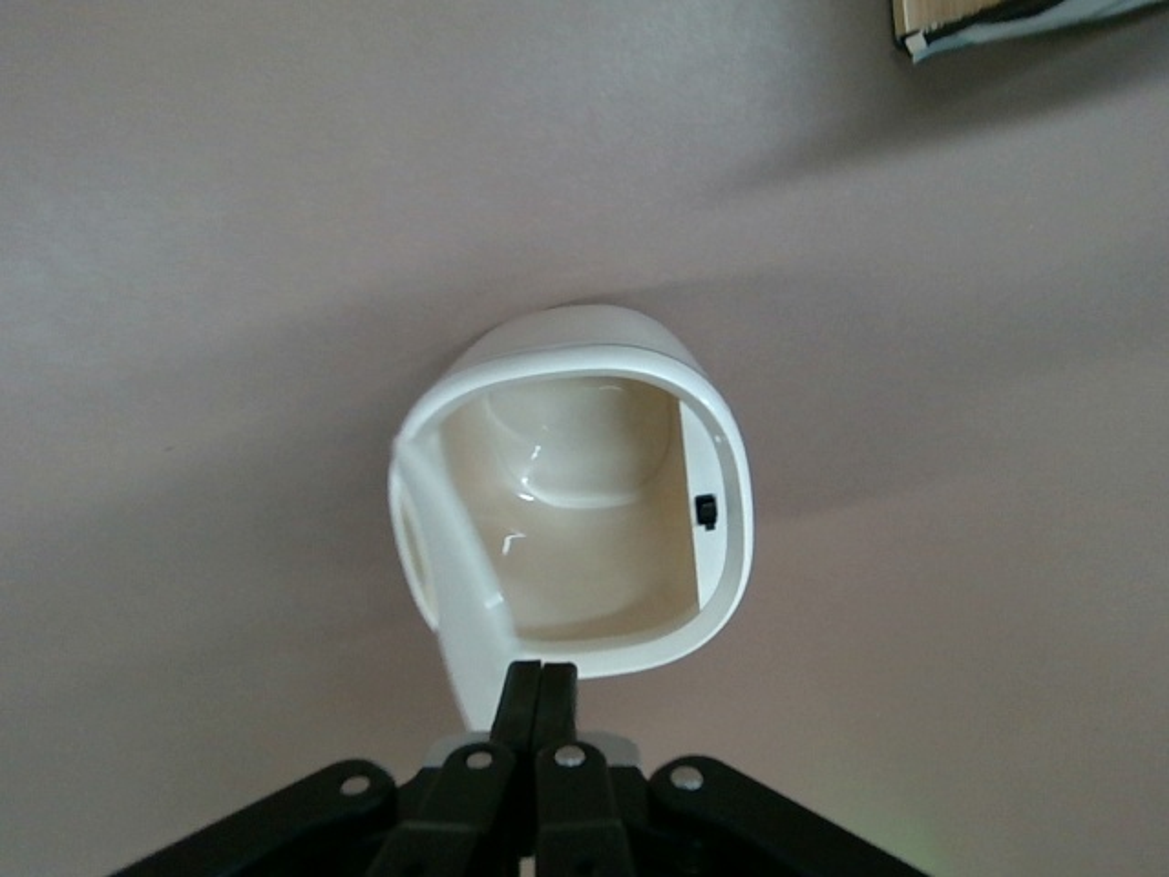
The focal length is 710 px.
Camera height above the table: 36 centimetres
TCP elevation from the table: 24 centimetres
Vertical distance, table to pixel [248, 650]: 0 centimetres
